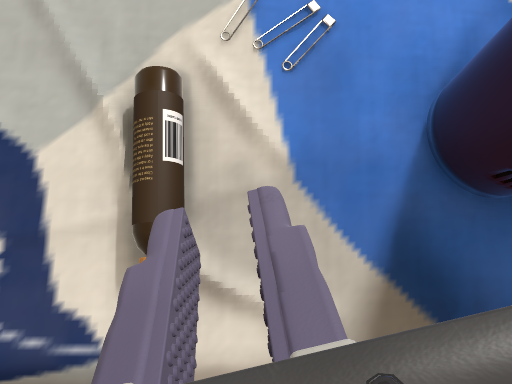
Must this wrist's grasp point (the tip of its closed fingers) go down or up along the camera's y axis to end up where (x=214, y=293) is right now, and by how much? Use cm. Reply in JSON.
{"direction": "down", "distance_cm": 4.5}

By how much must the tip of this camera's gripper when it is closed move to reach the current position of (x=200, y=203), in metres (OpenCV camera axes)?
(-0.021, -0.004, 0.109)

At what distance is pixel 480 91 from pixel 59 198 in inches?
9.10

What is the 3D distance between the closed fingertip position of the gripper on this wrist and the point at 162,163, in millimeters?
95

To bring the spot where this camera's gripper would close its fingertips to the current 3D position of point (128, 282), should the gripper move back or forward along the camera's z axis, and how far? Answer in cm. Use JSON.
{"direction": "back", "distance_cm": 3.8}

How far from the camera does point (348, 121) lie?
0.937 feet

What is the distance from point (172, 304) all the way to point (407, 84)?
0.249 meters

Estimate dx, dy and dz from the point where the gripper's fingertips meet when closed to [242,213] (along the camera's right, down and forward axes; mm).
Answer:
(3, 2, 112)

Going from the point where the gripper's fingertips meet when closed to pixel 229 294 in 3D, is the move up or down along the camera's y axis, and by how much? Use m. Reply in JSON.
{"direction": "down", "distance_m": 0.046}

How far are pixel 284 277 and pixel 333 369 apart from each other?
4.1 centimetres

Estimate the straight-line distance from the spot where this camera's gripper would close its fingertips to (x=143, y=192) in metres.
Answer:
0.093

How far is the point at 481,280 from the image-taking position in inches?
10.96

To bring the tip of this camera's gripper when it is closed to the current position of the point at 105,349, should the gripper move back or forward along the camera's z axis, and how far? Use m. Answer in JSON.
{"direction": "back", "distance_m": 0.058}

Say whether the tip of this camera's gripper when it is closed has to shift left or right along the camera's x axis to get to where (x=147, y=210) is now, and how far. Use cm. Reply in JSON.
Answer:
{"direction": "left", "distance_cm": 4.4}

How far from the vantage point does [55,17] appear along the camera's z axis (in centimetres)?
26.8

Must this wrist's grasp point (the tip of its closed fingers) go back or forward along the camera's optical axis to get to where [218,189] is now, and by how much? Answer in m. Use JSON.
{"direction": "forward", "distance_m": 0.112}

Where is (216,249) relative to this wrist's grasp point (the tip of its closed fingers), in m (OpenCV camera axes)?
(-0.011, 0.022, 0.105)

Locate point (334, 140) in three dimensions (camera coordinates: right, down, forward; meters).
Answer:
(0.049, -0.032, 0.282)

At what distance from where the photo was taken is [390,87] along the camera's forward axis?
0.297 meters

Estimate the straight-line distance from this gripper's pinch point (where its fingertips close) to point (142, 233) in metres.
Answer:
0.090
